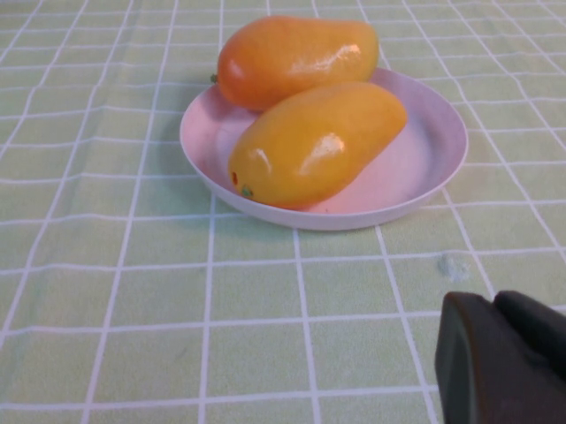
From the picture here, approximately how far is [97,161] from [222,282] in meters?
0.144

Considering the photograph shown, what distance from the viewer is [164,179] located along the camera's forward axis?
34.9 centimetres

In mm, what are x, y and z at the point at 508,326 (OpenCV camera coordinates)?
(40, 19, 94)

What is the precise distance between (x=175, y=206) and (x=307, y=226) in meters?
0.085

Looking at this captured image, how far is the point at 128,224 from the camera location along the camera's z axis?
31.7cm

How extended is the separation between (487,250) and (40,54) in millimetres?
420

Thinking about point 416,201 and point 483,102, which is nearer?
point 416,201

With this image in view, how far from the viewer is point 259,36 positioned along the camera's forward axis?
0.367 meters

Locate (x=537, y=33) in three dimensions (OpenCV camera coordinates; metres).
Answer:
(0.247, -0.179, 0.516)

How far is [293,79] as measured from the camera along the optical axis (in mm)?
365

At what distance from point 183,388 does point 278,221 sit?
10.7cm

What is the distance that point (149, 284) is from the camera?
11.10 inches

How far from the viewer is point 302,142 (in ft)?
0.950

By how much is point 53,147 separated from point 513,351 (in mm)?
359

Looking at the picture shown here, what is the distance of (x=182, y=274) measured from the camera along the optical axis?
0.942 ft

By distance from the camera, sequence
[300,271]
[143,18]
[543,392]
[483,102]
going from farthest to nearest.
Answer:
[143,18], [483,102], [300,271], [543,392]

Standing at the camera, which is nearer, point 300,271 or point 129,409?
point 129,409

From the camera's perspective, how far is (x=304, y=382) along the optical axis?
23.8cm

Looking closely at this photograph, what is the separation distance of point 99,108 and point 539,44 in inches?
15.51

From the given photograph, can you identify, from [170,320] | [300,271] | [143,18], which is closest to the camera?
[170,320]

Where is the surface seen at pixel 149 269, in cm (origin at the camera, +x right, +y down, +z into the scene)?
(-7.1, 2.7, 28.9)

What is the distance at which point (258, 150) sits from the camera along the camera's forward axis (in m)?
0.292
